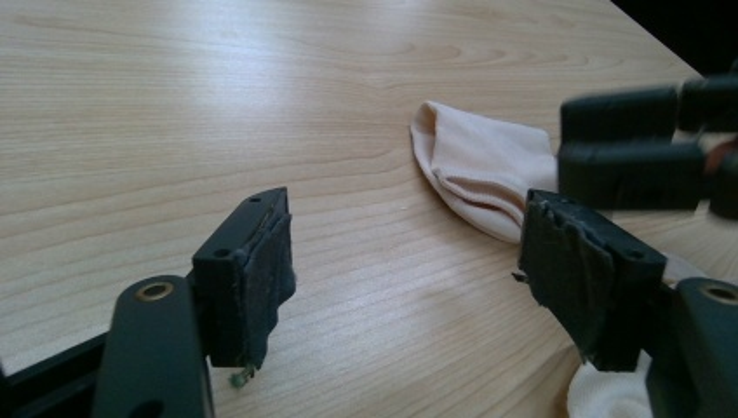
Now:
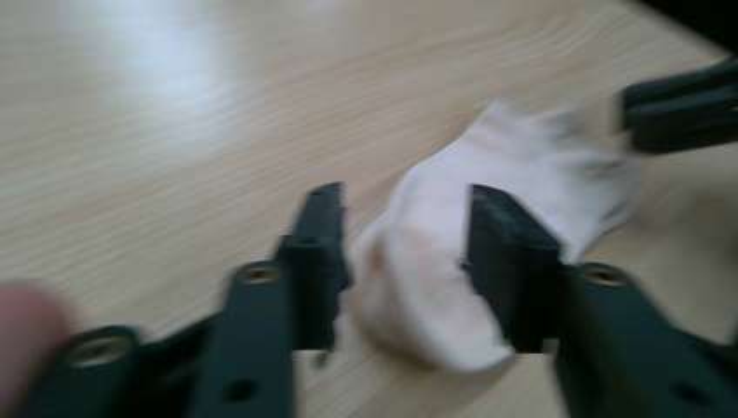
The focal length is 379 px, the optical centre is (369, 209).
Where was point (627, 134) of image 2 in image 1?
moved
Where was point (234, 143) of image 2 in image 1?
[410, 228]
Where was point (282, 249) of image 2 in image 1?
on the gripper
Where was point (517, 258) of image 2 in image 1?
on the gripper
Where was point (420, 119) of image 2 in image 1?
hidden
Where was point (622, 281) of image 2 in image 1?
on the gripper
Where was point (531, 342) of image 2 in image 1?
on the gripper
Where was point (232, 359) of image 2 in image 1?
on the gripper
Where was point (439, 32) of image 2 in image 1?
hidden
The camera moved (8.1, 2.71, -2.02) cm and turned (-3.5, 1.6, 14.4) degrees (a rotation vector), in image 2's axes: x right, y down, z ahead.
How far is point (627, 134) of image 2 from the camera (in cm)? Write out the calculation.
Same point in image 1: it moved, so can't triangulate
Depth ≈ 17.8 cm
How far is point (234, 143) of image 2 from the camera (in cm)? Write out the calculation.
Same point in image 1: (410, 228)
Lens distortion: small
Corrected for the turn = (410, 228) rotated by (3.5, -1.6, -14.4) degrees = (400, 196)
Shift in x = 400 − 234 = 166 px
Pixels from centre = 400 − 369 = 31 px
Depth = (focal length × move right − pixels from centre × move ahead) ÷ shift = (379 × 8.1 − 31 × (-2.02)) ÷ 166 = (3069.9 − (-62.62)) ÷ 166 = 3132.52 ÷ 166 = 18.9 cm
